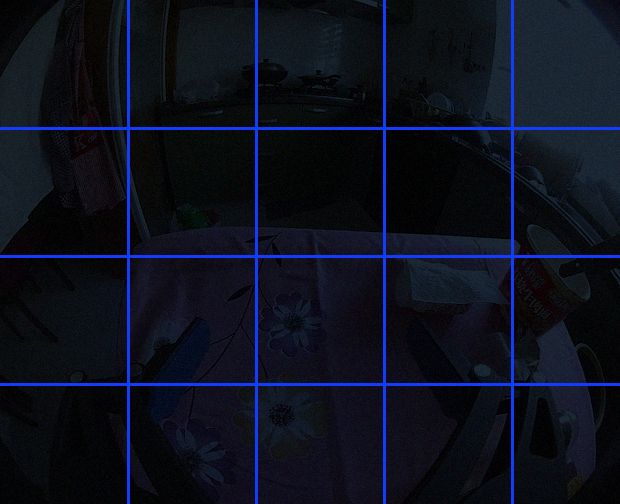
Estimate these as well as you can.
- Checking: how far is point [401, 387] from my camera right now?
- Approximately 16.9 cm
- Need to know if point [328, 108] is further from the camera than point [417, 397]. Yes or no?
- Yes
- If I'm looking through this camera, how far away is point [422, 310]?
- Approximately 21.6 cm
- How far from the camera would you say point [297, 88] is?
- Approximately 142.5 cm
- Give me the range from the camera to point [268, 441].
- Approximately 13.2 cm
